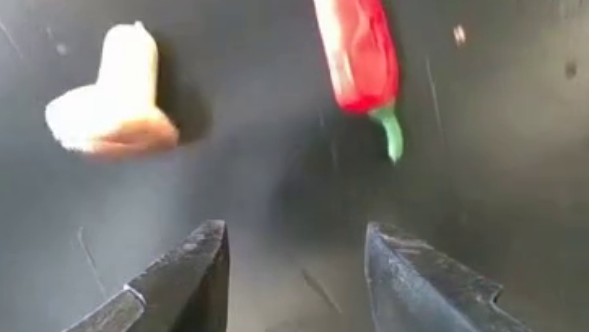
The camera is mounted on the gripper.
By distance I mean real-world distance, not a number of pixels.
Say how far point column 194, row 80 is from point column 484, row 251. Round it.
8 cm
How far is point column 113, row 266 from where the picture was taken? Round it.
14 cm
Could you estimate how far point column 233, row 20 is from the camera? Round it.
13 cm
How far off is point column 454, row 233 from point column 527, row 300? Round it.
2 cm
